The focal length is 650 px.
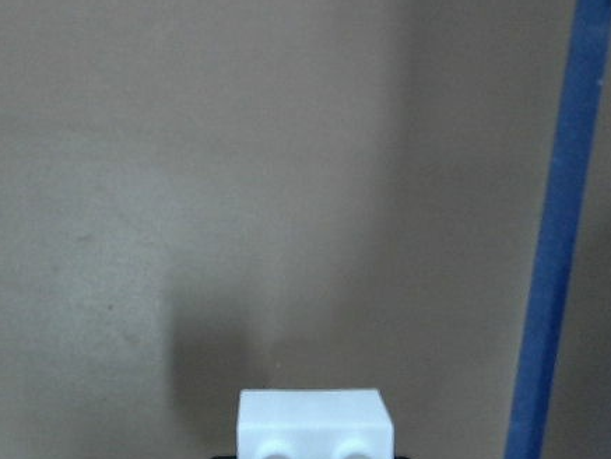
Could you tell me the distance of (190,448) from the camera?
199 mm

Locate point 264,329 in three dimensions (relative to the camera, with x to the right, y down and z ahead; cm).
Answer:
(-1.2, 3.0, 19.4)

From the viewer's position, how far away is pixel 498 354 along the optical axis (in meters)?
0.20

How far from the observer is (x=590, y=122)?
0.19m

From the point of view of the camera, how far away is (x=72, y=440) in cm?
19.7

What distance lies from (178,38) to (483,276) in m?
0.11

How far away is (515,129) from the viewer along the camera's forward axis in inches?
7.49

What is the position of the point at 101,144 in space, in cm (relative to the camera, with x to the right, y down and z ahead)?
(-6.0, -2.5, 18.7)

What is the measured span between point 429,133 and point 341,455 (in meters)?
0.10

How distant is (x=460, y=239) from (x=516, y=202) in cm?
1.9

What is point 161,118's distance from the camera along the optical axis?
187mm

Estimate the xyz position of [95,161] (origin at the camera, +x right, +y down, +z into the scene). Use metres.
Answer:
(-0.062, -0.020, 0.188)

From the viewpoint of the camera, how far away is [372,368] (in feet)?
0.65

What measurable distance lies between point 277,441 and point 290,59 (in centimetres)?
10.6

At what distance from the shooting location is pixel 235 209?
0.624ft

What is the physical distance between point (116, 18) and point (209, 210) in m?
0.06

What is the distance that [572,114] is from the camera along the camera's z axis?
18.9cm

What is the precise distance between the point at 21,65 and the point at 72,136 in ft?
0.08
